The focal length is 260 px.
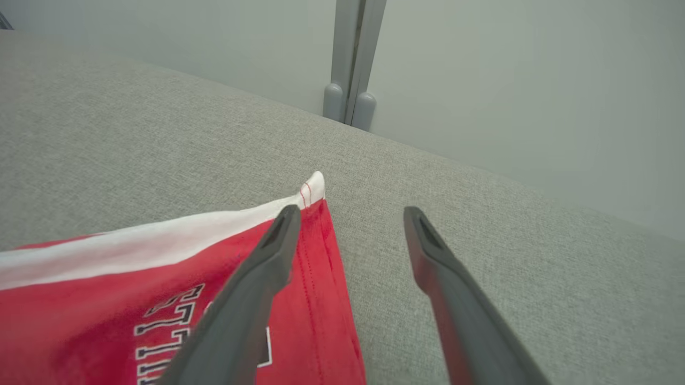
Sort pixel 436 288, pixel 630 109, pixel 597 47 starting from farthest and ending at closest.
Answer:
1. pixel 630 109
2. pixel 597 47
3. pixel 436 288

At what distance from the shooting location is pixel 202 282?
134mm

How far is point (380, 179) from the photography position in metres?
0.226

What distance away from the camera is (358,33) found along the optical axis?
0.453 meters

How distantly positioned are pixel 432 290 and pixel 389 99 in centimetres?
49.6

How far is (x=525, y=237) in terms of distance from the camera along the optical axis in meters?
0.212

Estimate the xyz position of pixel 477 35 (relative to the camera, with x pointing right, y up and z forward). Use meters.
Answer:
(0.205, 0.237, 0.392)

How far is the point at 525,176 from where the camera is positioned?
550mm

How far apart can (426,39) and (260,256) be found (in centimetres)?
46.0

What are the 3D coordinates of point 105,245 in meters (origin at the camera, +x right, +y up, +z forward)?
(-0.121, -0.028, 0.130)

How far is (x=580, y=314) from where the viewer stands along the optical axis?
0.177m

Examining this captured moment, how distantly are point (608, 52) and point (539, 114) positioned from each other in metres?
0.121

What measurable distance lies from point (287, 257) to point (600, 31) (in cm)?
50.9

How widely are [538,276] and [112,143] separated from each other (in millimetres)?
347

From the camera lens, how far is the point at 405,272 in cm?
17.6

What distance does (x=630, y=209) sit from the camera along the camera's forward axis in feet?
1.723

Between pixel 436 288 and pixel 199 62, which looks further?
pixel 199 62

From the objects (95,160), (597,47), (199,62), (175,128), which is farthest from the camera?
(199,62)

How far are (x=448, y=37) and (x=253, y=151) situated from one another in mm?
367

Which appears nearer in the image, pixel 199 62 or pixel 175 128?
pixel 175 128

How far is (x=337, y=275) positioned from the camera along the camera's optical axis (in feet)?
0.541

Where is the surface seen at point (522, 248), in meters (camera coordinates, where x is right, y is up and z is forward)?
(0.141, -0.044, 0.204)

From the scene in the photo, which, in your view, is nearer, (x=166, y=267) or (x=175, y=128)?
(x=166, y=267)
